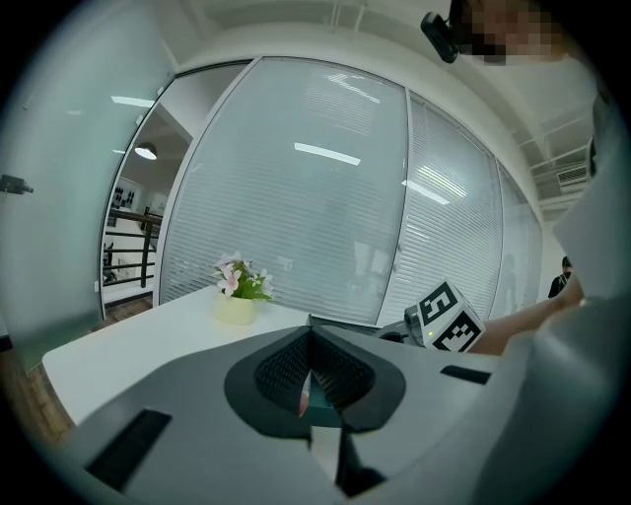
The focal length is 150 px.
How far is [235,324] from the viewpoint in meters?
0.371

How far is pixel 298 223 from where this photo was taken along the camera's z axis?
0.629 metres

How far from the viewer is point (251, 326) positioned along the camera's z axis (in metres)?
0.392

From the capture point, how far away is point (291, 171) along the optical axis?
0.623 metres

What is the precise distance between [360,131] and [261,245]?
77.2 centimetres

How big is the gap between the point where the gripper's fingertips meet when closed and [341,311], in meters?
0.593

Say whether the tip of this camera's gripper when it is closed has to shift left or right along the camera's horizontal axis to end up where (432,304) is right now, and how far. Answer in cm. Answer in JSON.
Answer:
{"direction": "right", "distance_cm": 15.9}

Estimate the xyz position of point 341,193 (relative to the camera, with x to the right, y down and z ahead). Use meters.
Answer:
(0.123, -0.266, 0.640)

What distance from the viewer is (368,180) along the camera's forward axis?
64.8cm

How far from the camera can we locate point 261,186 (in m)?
0.615

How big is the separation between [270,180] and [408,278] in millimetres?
809

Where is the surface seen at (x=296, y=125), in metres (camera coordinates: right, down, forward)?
(-0.092, -0.648, 0.620)

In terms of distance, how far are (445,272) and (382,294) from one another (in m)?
0.431

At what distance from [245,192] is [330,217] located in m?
0.403

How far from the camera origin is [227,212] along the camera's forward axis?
605 mm

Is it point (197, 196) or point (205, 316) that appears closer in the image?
point (205, 316)

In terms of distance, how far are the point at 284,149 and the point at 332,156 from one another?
233 millimetres

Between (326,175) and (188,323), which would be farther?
(326,175)

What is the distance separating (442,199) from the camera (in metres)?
0.679

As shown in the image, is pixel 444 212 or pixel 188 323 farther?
pixel 444 212

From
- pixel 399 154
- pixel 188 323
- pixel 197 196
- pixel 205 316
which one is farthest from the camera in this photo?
pixel 399 154

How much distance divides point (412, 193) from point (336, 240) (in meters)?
0.486

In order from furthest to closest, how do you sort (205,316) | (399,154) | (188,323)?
(399,154), (205,316), (188,323)

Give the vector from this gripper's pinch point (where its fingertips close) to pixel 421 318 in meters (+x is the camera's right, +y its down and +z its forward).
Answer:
(0.144, 0.040, 0.065)

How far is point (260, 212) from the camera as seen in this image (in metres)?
0.617

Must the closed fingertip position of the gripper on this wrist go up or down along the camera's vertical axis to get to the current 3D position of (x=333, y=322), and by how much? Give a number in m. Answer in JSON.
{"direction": "down", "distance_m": 0.151}

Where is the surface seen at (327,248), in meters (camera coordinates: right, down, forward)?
(0.058, -0.019, 0.640)
